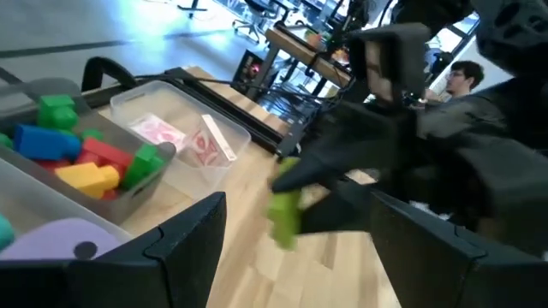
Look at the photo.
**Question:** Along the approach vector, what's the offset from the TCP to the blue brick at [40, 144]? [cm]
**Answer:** 19.4 centimetres.

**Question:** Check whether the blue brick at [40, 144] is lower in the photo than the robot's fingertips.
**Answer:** No.

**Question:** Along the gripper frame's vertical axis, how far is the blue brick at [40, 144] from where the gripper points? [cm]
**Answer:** 3.6 centimetres down.

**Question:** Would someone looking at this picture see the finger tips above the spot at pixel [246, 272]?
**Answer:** Yes.

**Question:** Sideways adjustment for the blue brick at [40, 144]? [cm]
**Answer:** 27.3 centimetres to the left.

